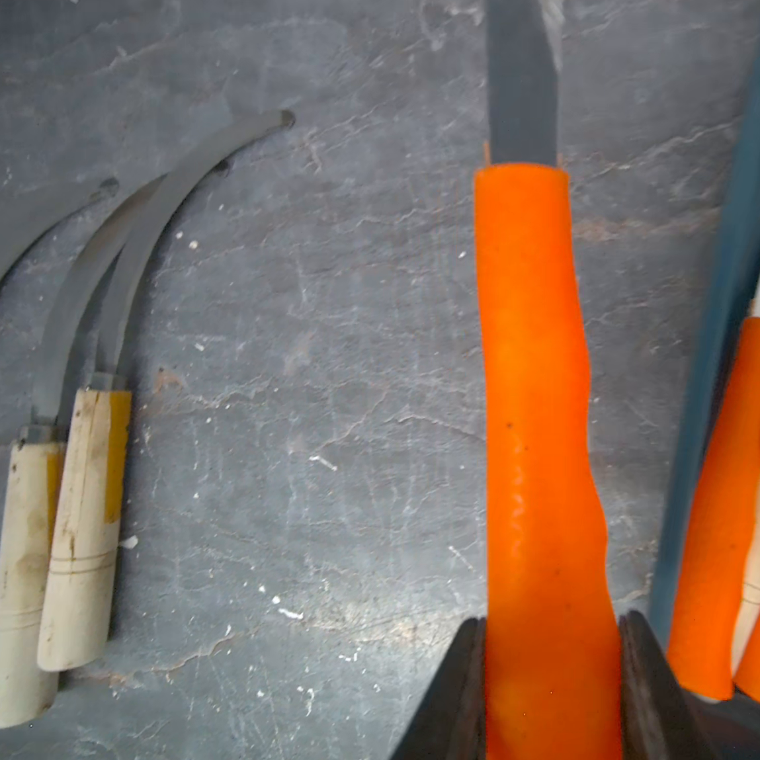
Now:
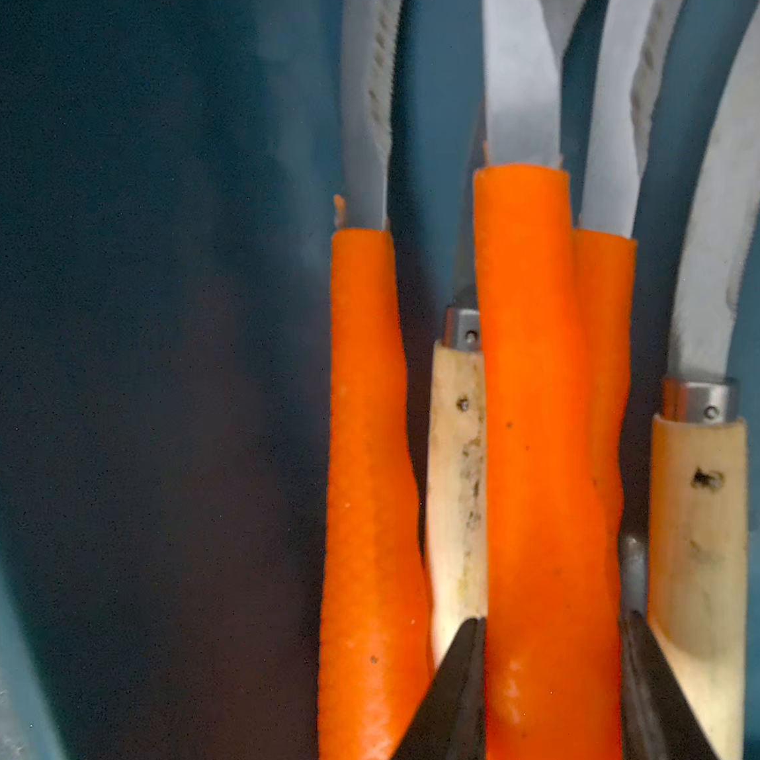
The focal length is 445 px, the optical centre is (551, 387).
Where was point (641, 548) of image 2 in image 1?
out of view
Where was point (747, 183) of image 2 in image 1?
out of view
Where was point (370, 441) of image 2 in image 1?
[750, 428]
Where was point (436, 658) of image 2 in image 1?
[747, 567]
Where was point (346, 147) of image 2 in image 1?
out of view
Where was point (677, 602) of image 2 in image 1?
out of view
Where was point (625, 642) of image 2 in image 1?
on the gripper
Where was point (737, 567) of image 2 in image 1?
out of view
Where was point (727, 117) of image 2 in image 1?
out of view
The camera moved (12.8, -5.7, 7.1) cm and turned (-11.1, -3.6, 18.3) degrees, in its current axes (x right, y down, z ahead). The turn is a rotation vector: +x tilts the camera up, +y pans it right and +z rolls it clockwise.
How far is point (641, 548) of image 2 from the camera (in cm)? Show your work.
Match in image 1: out of view, so can't triangulate
Estimated depth: about 11.4 cm
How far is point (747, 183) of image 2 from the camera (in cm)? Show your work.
Match in image 1: out of view, so can't triangulate
Estimated depth: about 9.2 cm
